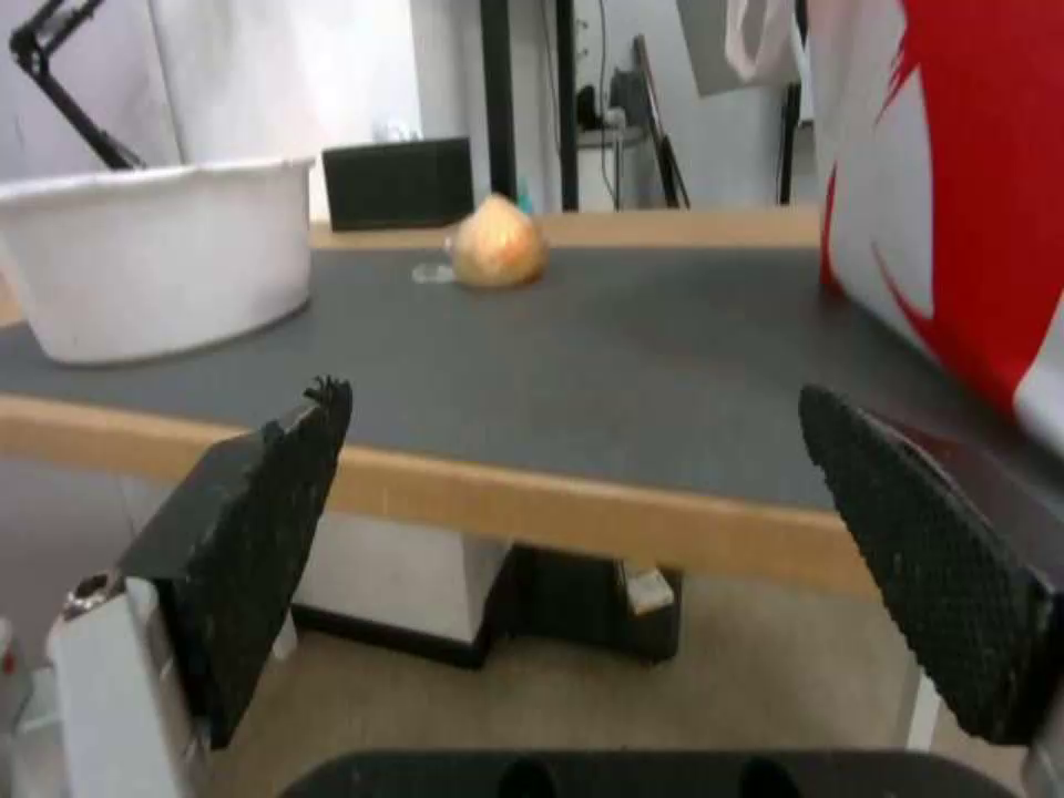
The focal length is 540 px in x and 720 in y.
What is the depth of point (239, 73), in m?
1.004
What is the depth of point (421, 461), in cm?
26.8
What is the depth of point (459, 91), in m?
1.055
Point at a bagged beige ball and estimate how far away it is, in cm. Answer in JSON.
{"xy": [497, 247], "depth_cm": 46.6}
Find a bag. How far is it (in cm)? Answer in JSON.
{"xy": [937, 92], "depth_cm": 20.8}
